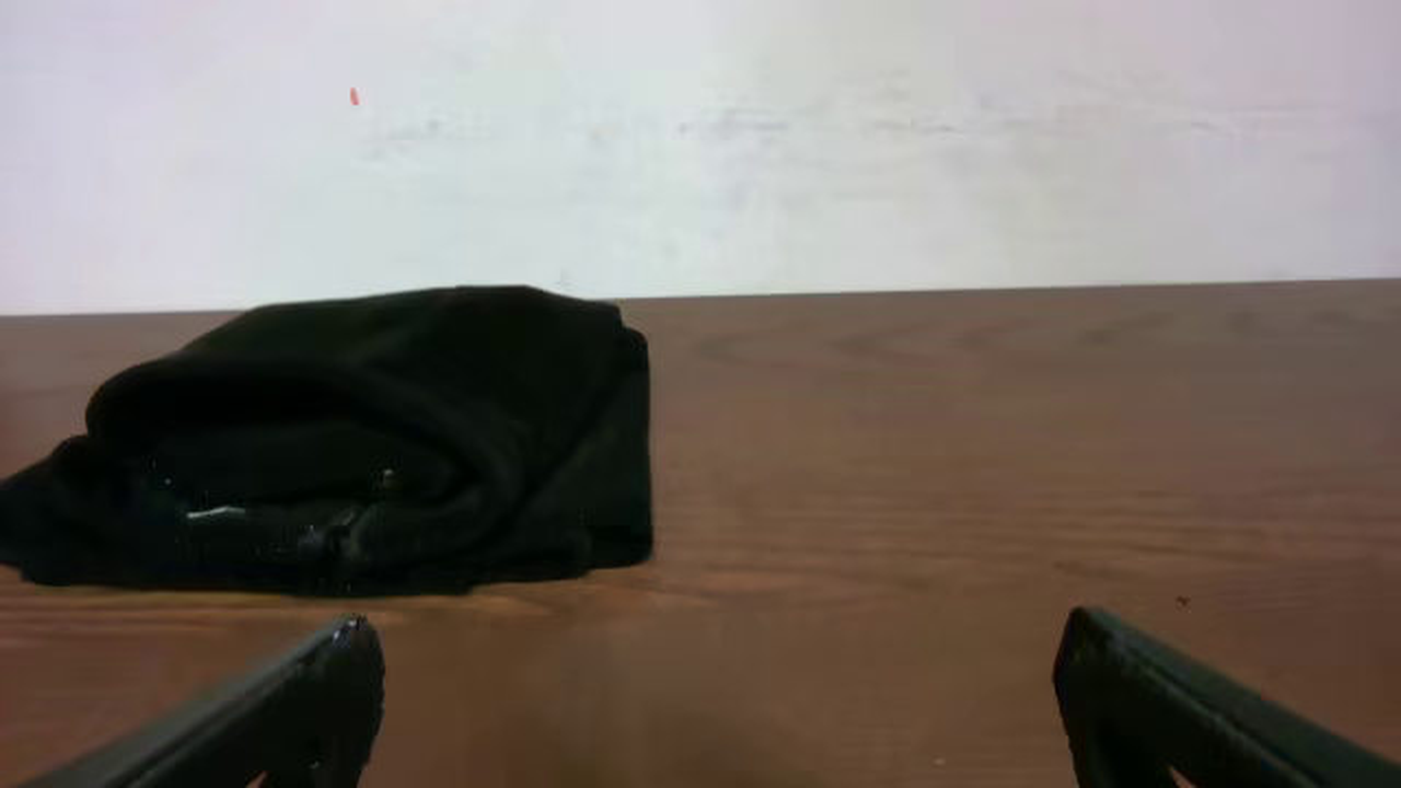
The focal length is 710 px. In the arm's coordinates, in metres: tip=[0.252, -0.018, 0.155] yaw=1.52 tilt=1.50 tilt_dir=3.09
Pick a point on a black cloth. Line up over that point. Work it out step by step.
Black cloth: pixel (381, 445)
Where the gripper would land: below the picture
Offset right in the picture ≈ -0.151 m
Offset up in the picture ≈ 0.211 m
Picture right, in the arm's axes = (cos(yaw), sin(yaw)) = (cos(1.52), sin(1.52)) = (0.051, 0.999)
Picture up, in the arm's axes = (-sin(yaw), cos(yaw)) = (-0.999, 0.051)
Move = offset right × picture right + offset up × picture up = -0.151 × (0.051, 0.999) + 0.211 × (-0.999, 0.051) = (-0.218, -0.140) m
New position = tip + move = (0.252, -0.018) + (-0.218, -0.140) = (0.034, -0.158) m
Length of the move = √((-0.218)² + (-0.140)²) = 0.259 m
Lined up before moving (within 0.02 m)? 0.259 ≥ 0.02, so no
